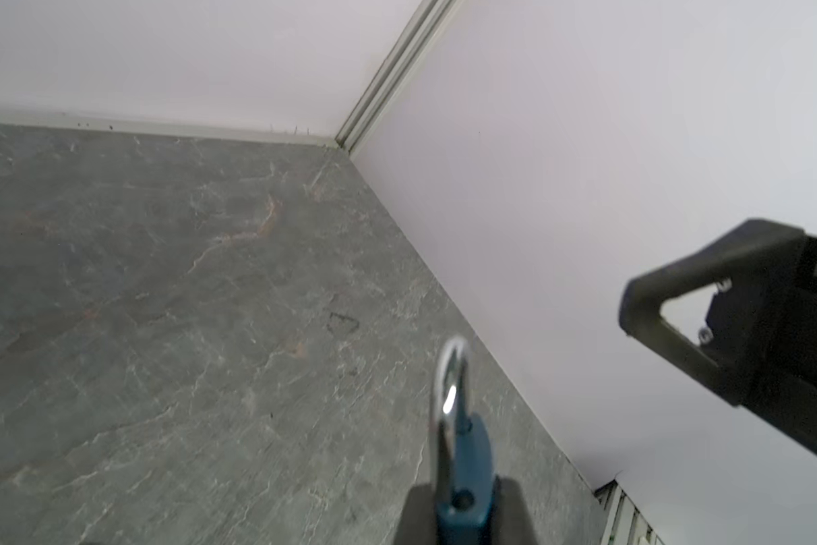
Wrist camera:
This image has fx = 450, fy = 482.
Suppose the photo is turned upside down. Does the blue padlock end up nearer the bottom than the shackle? no
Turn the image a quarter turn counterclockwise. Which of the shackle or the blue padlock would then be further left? the shackle
